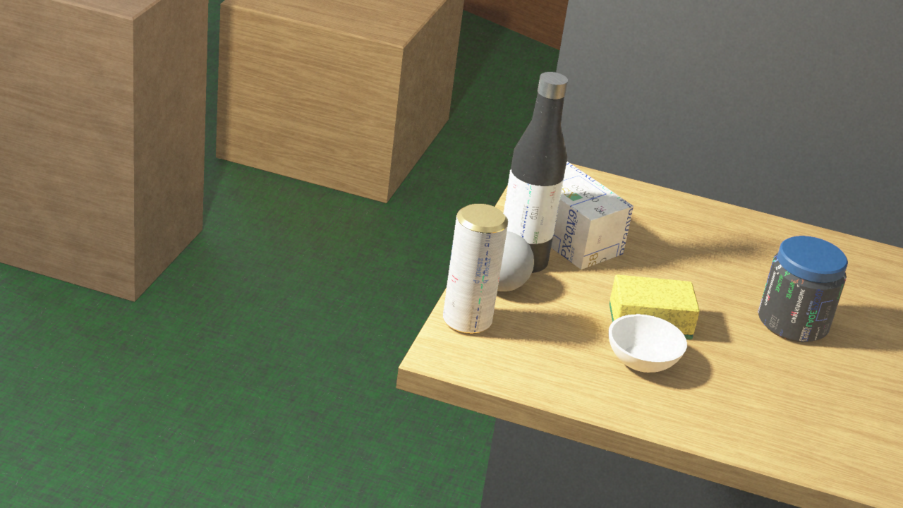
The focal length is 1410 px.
<question>Please estimate how far the bottle at (539, 171) lies from the sponge at (656, 300). Give it in meters.</question>
<answer>0.19 m.</answer>
<question>Please estimate how far the point at (444, 265) lies from the bowl at (646, 342). Give it in meters.</question>
<answer>1.84 m.</answer>
<question>Please estimate how far the can at (475, 268) lies from the point at (467, 316). Give it in meters.</question>
<answer>0.06 m.</answer>
<question>Please estimate how far the point at (827, 332) lies from the point at (557, 311). Give it in meters.</question>
<answer>0.30 m.</answer>
<question>Please estimate how far the point at (280, 443) lies from the point at (537, 156). Give it in meters.</question>
<answer>1.37 m.</answer>
<question>I want to know how far the sponge at (656, 300) is from the camera. Give it in meters.</question>
<answer>1.51 m.</answer>
<question>Does the bottle at (539, 171) sit beyond the 1 m mark from the camera? True or false?</question>
<answer>True.</answer>
